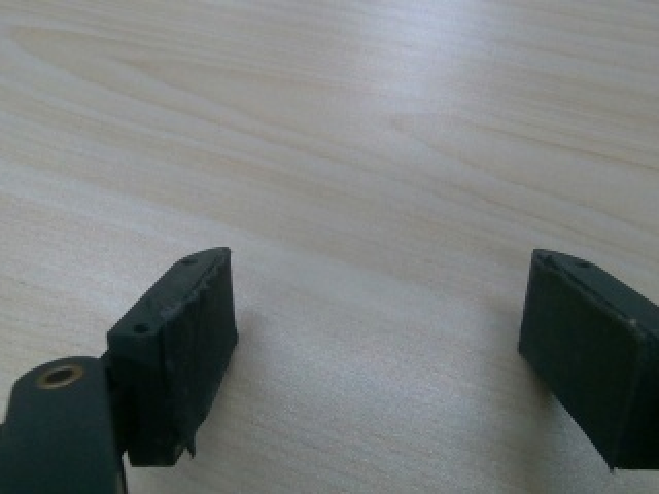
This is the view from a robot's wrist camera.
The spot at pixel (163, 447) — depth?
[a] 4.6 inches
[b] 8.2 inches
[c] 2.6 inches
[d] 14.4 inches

c

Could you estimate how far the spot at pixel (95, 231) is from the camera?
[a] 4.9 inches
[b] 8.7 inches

a

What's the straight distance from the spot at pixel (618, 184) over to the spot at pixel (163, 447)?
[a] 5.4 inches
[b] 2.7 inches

a

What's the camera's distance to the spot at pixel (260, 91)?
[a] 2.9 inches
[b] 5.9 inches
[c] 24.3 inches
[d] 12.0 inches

b

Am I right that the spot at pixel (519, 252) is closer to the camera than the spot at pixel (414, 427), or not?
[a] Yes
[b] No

b

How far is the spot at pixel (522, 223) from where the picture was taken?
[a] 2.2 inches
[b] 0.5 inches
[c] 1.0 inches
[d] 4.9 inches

d

